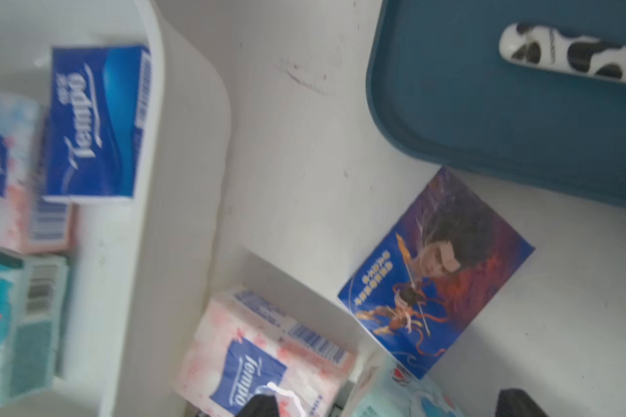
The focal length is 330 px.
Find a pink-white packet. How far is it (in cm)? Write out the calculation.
Position in the image: (254, 352)
Endpoints: (194, 336), (326, 416)
Apparent size = √((326 - 194)² + (416 - 336)²) = 154 px
Real size ≈ 7.1 cm
Distance = focal length × real size / apparent size = 330 × 7.1 / 154 = 15.2 cm
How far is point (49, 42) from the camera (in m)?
0.182
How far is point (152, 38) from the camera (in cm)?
11.3
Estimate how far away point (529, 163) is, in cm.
14.7
